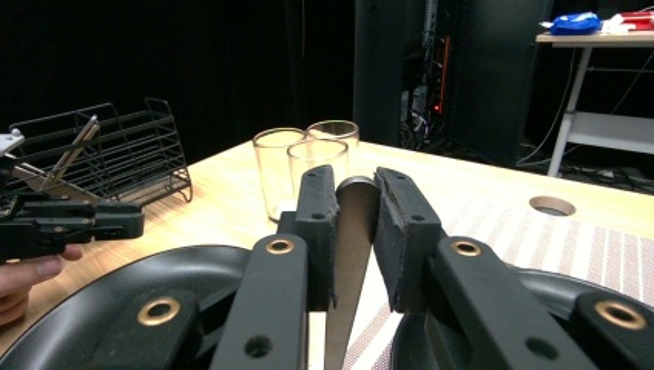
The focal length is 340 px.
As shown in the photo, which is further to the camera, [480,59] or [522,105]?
[480,59]

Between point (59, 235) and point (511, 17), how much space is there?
5.651 ft

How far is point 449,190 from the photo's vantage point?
46.5cm

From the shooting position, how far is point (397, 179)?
0.102 metres

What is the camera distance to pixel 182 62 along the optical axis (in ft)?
3.949

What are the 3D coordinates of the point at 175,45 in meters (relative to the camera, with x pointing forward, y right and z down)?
(1.167, -0.529, -0.490)

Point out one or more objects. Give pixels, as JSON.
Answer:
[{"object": "larger black plate", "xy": [116, 309]}, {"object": "black wire basket", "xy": [116, 154]}]

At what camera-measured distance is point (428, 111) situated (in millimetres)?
1969

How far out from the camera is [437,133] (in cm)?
201.9

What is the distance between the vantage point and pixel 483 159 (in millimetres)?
1916

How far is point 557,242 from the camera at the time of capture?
35.0 cm

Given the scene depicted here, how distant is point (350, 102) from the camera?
1528 millimetres

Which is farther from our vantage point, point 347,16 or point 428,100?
point 428,100

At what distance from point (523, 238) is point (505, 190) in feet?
0.360

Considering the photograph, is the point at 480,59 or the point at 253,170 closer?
the point at 253,170

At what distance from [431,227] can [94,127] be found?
1.357ft

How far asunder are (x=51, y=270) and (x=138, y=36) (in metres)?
1.029

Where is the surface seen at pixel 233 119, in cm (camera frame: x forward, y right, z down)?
(144.3, -39.8, -28.3)
